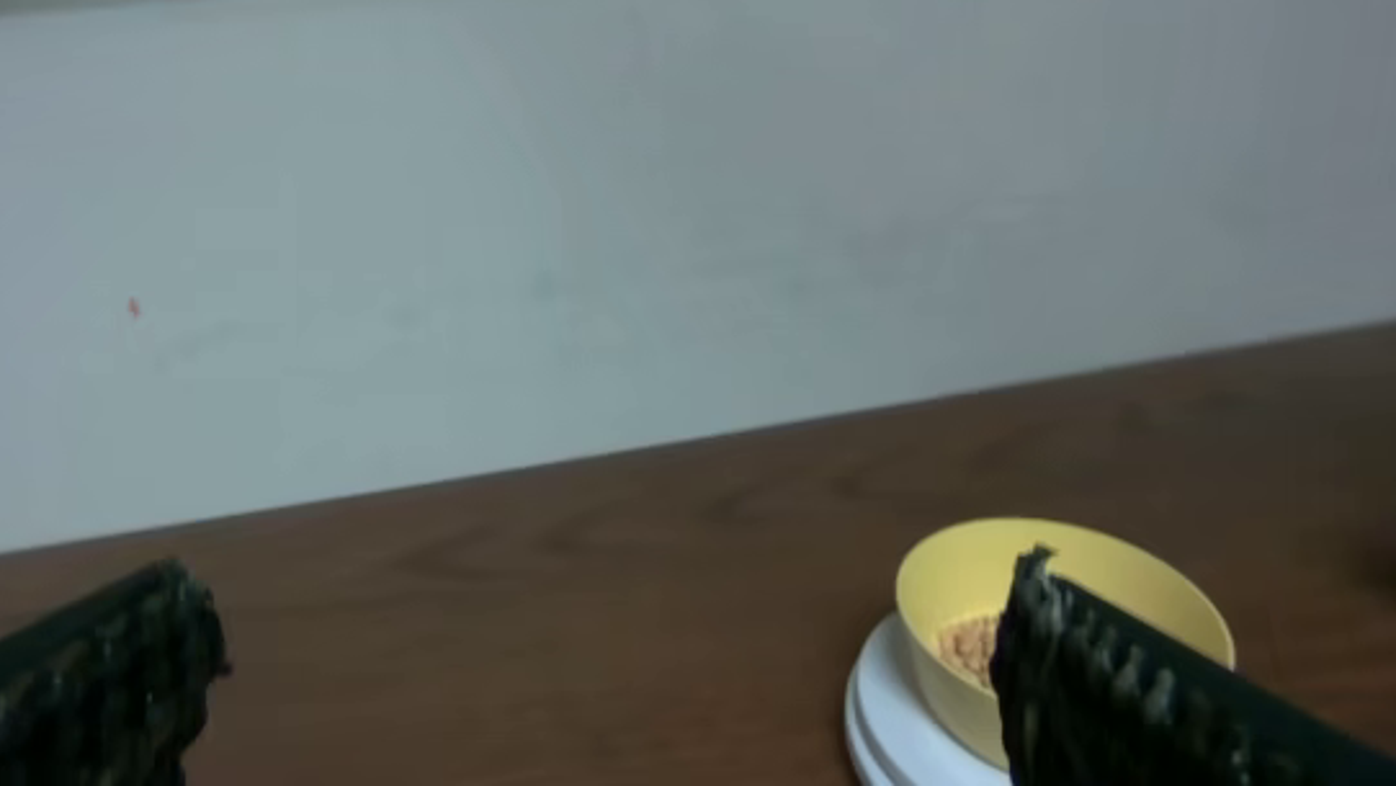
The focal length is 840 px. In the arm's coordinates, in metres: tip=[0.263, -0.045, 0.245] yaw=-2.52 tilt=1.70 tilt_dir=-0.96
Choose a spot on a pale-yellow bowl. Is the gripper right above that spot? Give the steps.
Pale-yellow bowl: pixel (954, 578)
Going straight down, the gripper lands: below the image
Gap right in the image ≈ 0.138 m
Gap up in the image ≈ 0.244 m
Image right, in the arm's axes = (cos(yaw), sin(yaw)) = (cos(-2.52), sin(-2.52)) = (-0.813, -0.582)
Image up, in the arm's axes = (-sin(yaw), cos(yaw)) = (0.582, -0.813)
Move = gap right × image right + gap up × image up = 0.138 × (-0.813, -0.582) + 0.244 × (0.582, -0.813) = (0.030, -0.279) m
Goal = tip + move = (0.263, -0.045) + (0.030, -0.279) = (0.293, -0.324) m
Length of the move = √(0.030² + (-0.279)²) = 0.281 m
Lined up (within 0.02 m)? 0.281 ≥ 0.02, so no
